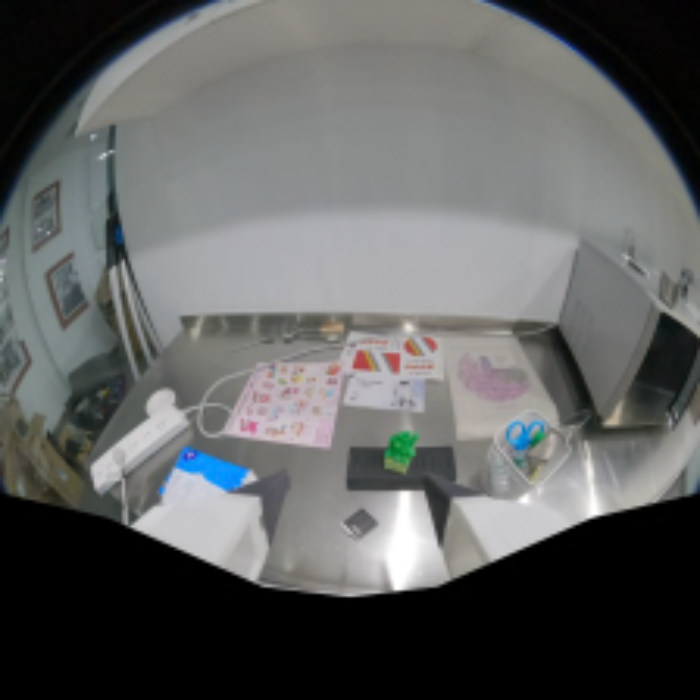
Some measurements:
Determine the distance from the white power strip seen at (139, 442) to point (345, 504).
roughly 42.1 centimeters
What's the depth to the wide steel-grey table seen at (554, 376)?
roughly 49.6 centimeters
camera to point (248, 151) distance pls
roughly 46.1 centimeters
